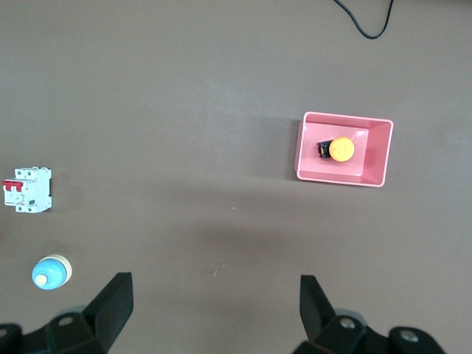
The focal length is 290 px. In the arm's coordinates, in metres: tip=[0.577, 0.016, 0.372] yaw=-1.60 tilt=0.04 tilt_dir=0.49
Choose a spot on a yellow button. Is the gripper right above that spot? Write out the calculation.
Yellow button: pixel (341, 147)
Where the gripper would land: (234, 193)
Offset right in the picture ≈ 0.172 m
Offset up in the picture ≈ 0.082 m
Picture right, in the arm's axes = (cos(yaw), sin(yaw)) = (cos(-1.60), sin(-1.60)) = (-0.029, -1.000)
Picture up, in the arm's axes = (-sin(yaw), cos(yaw)) = (1.000, -0.029)
Move = offset right · picture right + offset up · picture up = 0.172 · (-0.029, -1.000) + 0.082 · (1.000, -0.029) = (0.077, -0.174) m
New position = tip + move = (0.577, 0.016) + (0.077, -0.174) = (0.654, -0.158) m
Distance to move = √(0.077² + (-0.174)²) = 0.190 m
Lined up (within 0.02 m)? 0.190 ≥ 0.02, so no
